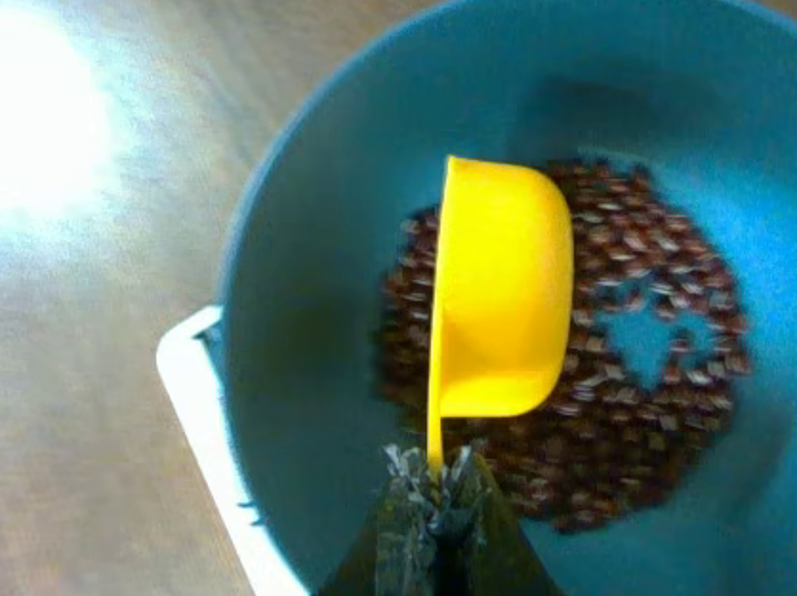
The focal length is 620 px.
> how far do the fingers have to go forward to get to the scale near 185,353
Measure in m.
About 0.132 m, forward only.
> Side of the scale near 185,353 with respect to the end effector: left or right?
Left!
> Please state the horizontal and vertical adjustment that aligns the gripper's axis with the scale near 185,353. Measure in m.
Move the gripper 0.105 m left and 0.064 m down.
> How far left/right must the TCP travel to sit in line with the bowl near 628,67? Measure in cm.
4.8 cm right, roughly.
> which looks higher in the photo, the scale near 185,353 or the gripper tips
The scale near 185,353 is higher in the photo.
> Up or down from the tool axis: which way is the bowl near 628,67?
In the gripper's own frame, pointing straight at the bowl near 628,67 requires the gripper to move up.
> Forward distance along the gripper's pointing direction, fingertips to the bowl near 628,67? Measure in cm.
Something like 10.3 cm.
